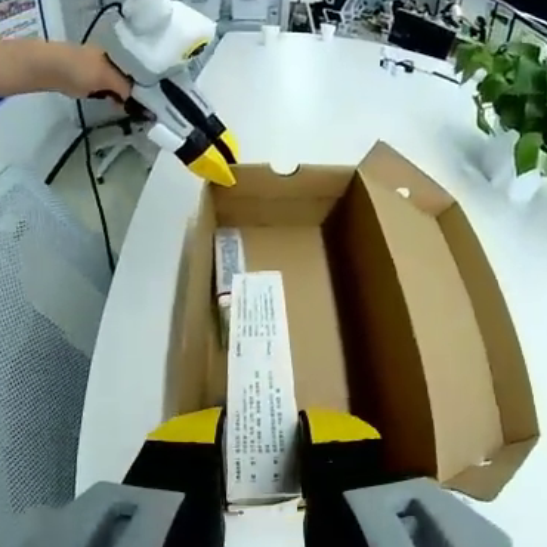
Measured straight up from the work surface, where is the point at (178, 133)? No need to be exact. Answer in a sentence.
It's 14 centimetres up.
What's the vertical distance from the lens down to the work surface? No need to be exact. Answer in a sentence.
The camera is at 27 centimetres.
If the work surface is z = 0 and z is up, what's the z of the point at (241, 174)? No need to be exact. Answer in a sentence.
Its height is 8 centimetres.
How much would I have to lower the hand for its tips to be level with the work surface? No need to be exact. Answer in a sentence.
I'd estimate 13 centimetres.
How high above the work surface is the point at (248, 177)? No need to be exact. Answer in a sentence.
Its height is 8 centimetres.
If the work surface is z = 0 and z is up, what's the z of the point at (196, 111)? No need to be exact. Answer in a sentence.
Its height is 14 centimetres.
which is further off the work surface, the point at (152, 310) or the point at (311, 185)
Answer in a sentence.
It's the point at (311, 185).
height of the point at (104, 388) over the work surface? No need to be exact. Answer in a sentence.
It's 0 centimetres up.
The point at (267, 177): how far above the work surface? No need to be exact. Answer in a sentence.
Its height is 8 centimetres.
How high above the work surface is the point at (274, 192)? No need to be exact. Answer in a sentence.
Its height is 6 centimetres.
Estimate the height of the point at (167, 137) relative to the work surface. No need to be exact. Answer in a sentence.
It's 14 centimetres up.
